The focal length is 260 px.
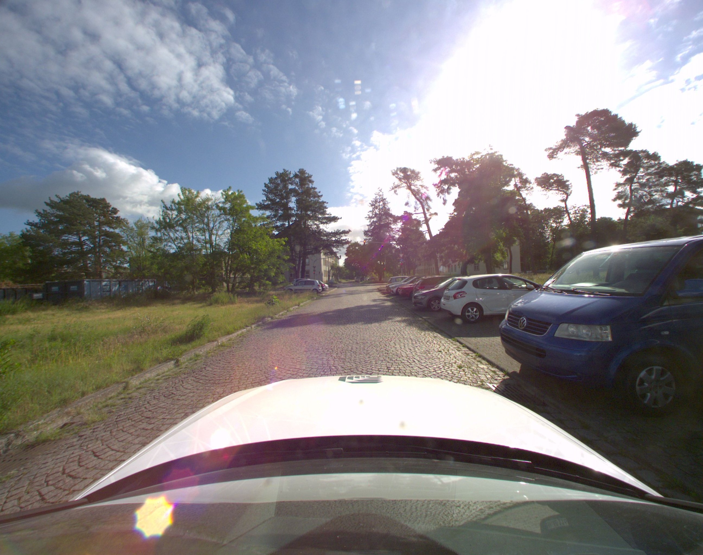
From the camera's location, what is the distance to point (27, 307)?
13142mm

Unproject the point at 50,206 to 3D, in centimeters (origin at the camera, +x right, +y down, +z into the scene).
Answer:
(-5178, -1162, 4447)

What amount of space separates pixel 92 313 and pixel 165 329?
35.8 feet

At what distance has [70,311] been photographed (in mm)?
14351

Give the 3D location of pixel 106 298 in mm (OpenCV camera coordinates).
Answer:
(-16627, 1474, 17533)

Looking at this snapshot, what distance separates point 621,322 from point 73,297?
23.9 metres

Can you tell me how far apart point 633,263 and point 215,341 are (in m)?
8.66

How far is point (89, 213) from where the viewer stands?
152 feet

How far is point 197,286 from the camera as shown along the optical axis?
22.3 m

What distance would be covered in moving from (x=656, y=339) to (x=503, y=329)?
160 cm

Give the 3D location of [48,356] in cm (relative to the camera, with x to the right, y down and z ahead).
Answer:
(-596, 154, 509)

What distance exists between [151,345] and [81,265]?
54617 millimetres

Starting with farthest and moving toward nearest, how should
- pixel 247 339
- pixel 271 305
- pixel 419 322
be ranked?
pixel 271 305, pixel 419 322, pixel 247 339

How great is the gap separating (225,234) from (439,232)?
854 inches

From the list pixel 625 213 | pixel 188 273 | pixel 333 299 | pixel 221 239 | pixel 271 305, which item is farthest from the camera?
pixel 625 213

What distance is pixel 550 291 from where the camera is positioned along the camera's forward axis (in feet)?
13.1

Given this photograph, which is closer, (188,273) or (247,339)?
(247,339)

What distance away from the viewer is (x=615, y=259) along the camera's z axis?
14.4 ft

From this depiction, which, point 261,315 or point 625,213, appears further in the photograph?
point 625,213

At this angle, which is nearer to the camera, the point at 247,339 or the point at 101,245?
the point at 247,339

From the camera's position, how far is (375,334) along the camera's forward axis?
22.5 feet

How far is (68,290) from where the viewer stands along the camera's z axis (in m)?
17.5

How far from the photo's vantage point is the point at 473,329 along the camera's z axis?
739 centimetres
